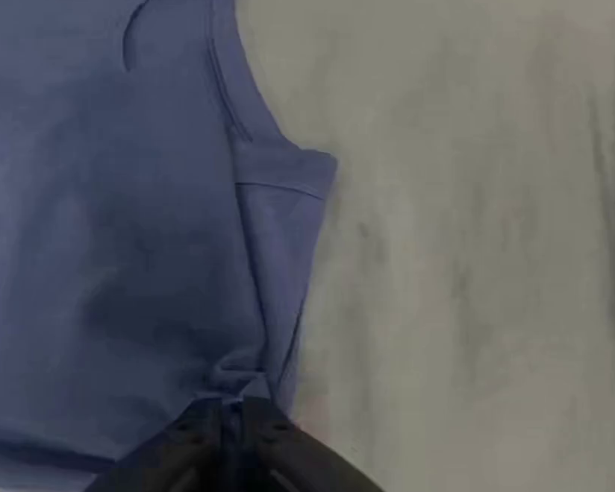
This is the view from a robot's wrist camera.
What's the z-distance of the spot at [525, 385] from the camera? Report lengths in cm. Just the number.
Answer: 12.1
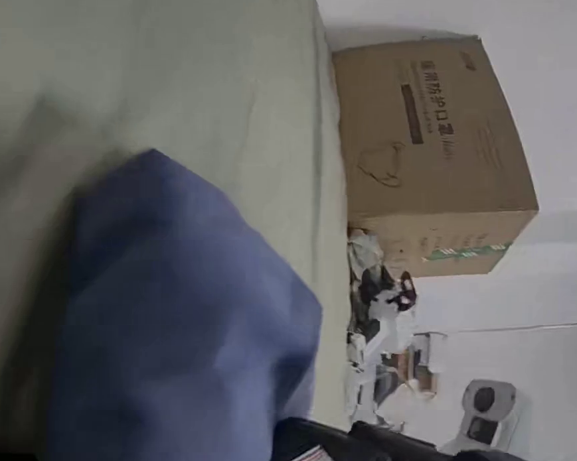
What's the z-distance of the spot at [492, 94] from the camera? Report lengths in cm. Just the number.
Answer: 94.4
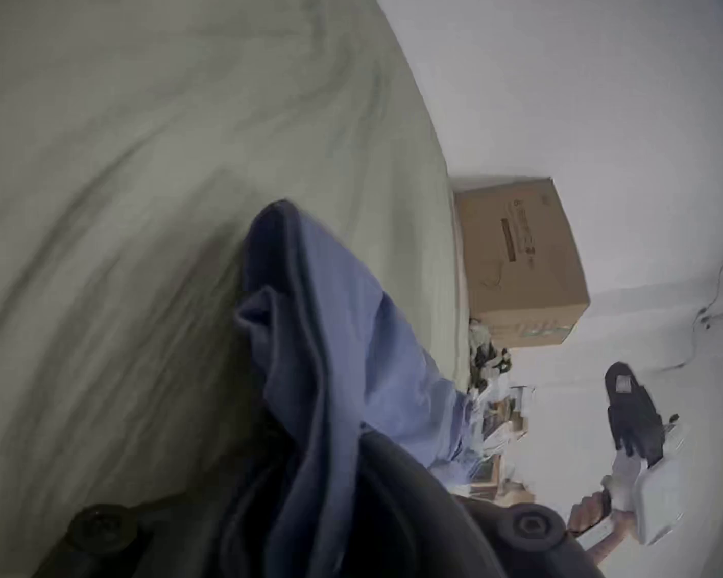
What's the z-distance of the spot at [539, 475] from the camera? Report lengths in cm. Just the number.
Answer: 236.7
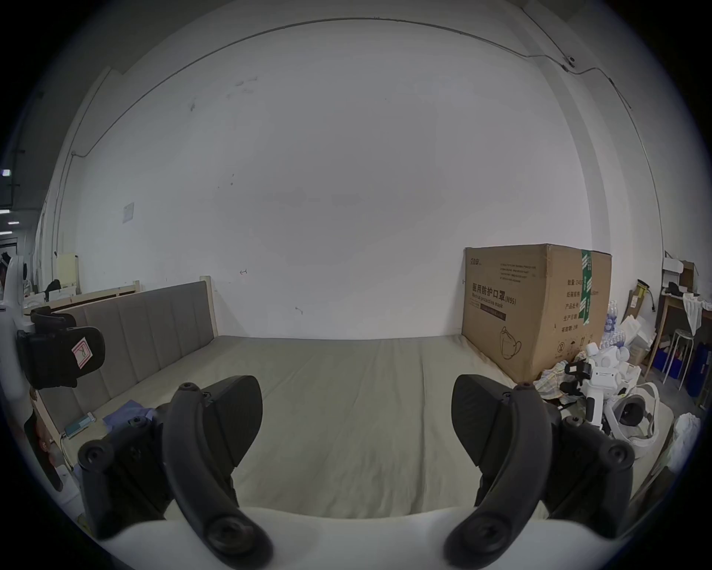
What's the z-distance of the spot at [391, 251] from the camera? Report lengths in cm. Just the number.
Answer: 106.5
